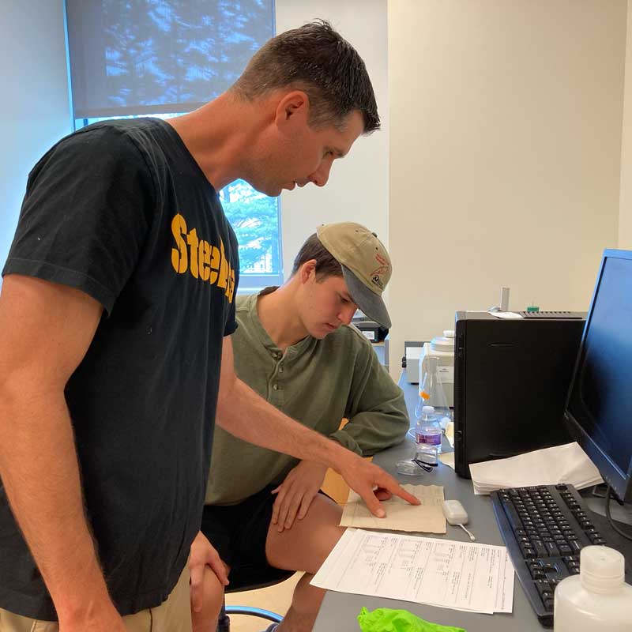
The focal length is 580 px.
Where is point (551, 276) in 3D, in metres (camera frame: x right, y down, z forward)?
(1.00, -0.17, 2.45)

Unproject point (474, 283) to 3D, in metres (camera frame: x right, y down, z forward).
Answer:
(0.69, -0.14, 2.51)

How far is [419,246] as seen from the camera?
2.54m

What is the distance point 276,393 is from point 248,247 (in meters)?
2.25

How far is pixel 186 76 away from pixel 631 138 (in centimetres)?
246

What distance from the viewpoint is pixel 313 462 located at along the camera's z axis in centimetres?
134

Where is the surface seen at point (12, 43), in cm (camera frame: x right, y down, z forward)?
(-169, -151, 321)

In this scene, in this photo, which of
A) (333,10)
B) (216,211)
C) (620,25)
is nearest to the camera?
(216,211)

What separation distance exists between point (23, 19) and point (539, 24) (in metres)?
2.76

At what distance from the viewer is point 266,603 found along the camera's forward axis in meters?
2.14

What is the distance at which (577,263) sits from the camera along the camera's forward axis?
243 centimetres

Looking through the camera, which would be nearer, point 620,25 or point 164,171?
point 164,171

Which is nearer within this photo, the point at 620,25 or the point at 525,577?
the point at 525,577

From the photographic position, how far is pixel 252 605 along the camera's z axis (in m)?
2.13

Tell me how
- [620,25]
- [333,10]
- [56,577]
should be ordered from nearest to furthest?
[56,577]
[620,25]
[333,10]

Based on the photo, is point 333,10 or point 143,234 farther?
point 333,10

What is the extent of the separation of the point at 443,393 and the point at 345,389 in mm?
412

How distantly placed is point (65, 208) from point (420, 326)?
2094mm

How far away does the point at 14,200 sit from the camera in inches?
130

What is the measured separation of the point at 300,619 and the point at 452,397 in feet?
2.53

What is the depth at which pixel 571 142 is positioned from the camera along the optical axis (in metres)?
2.38

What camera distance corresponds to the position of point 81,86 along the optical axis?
3.61 m

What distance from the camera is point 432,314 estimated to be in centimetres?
257
